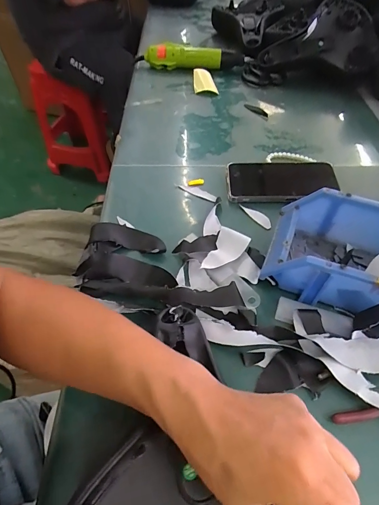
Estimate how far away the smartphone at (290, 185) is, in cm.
48.5
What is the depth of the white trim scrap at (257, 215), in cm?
45.1
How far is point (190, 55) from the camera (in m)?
0.717
